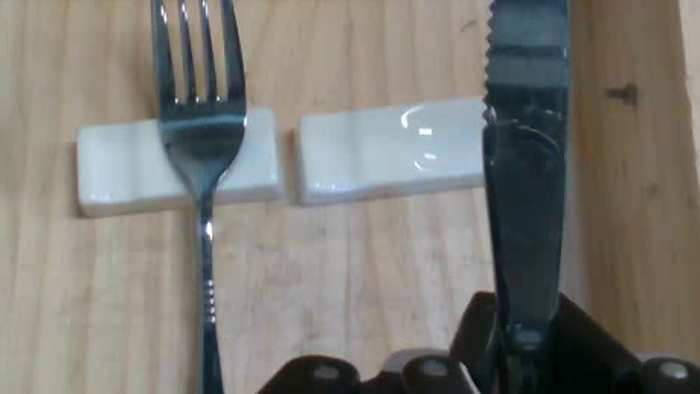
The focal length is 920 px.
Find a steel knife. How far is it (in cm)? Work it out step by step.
Location: (528, 129)
Opposite edges: (482, 151), (566, 154)
Size in the image = √((566 − 482)² + (154 − 151)²) = 84 px
Real size ≈ 1.5 cm
Distance = focal length × real size / size in the image = 920 × 1.5 / 84 = 16.4 cm
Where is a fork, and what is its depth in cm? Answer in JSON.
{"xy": [197, 129], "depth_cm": 34.2}
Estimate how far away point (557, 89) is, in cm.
16.6
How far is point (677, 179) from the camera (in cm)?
28.7
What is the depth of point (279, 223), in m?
0.355
